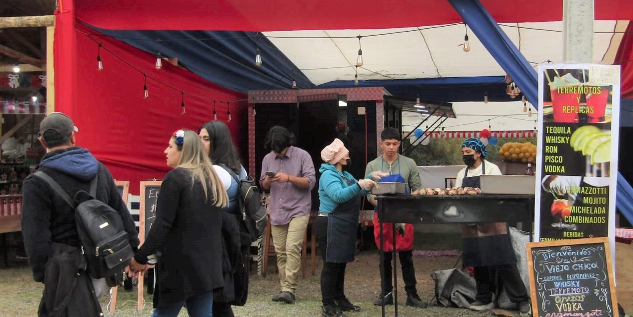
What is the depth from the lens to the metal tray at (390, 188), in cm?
439.5
